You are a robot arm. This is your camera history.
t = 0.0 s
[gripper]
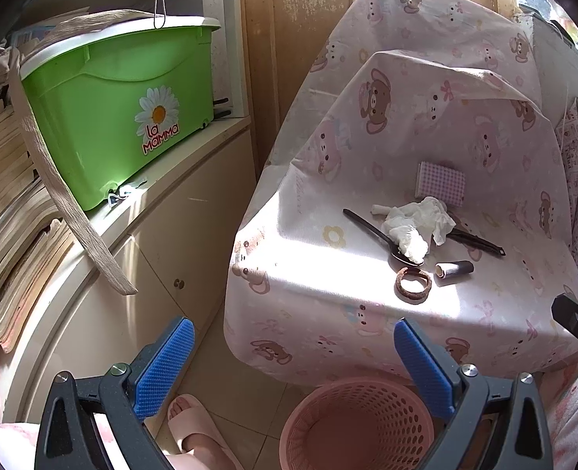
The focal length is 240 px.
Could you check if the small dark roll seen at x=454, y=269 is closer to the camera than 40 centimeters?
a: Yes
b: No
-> a: Yes
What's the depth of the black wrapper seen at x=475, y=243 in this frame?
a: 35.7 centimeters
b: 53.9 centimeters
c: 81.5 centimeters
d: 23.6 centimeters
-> d: 23.6 centimeters
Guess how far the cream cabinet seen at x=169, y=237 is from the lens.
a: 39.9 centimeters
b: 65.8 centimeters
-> a: 39.9 centimeters
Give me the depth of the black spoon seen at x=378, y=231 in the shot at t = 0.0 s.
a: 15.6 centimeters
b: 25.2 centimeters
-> b: 25.2 centimeters
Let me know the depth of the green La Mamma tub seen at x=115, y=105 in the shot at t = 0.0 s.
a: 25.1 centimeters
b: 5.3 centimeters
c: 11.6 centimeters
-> a: 25.1 centimeters
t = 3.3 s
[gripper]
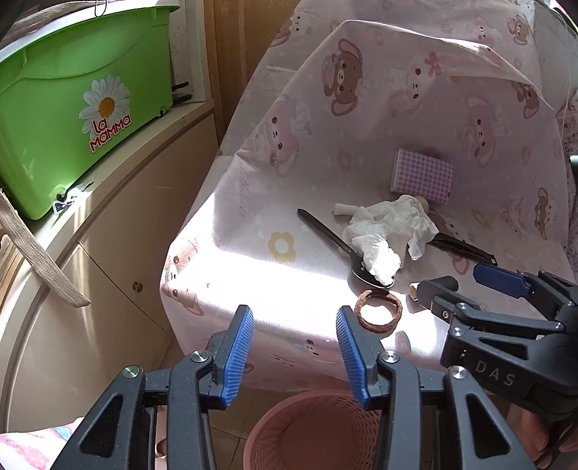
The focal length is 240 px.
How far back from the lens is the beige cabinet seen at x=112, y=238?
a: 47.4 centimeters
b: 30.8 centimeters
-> b: 30.8 centimeters
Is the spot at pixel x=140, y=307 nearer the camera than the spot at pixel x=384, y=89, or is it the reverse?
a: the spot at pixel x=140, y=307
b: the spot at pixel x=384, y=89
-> b: the spot at pixel x=384, y=89
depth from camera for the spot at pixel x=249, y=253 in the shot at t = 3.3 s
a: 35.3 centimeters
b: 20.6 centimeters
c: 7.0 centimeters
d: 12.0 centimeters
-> b: 20.6 centimeters
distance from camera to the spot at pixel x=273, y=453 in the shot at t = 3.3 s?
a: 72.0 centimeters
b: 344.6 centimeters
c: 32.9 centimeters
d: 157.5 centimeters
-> c: 32.9 centimeters
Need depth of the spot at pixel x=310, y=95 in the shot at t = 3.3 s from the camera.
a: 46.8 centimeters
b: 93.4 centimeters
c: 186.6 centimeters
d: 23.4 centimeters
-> d: 23.4 centimeters
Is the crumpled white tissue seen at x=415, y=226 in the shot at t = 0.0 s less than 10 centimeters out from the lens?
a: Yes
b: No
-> b: No
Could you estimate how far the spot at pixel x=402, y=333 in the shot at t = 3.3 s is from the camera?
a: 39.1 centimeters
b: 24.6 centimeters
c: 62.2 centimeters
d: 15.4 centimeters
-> d: 15.4 centimeters
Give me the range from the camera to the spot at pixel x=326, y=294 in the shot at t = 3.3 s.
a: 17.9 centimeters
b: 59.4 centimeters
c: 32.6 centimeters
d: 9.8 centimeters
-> a: 17.9 centimeters
